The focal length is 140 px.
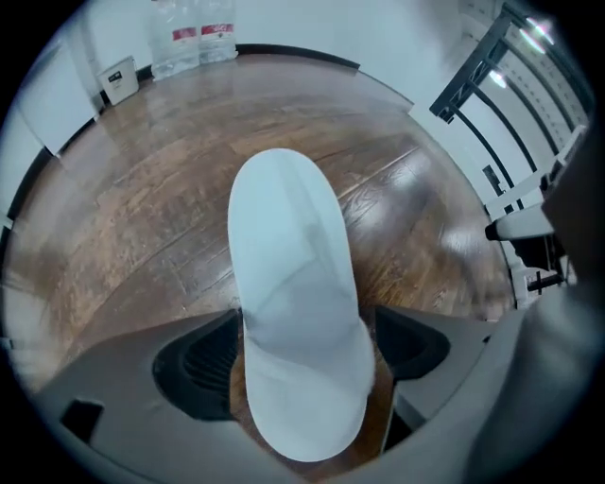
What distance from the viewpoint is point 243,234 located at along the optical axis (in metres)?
0.112

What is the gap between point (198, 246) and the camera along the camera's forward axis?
0.113 m

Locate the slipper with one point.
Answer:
[288, 255]

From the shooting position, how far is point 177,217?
116 millimetres

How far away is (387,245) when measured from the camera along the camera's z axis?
0.155 meters
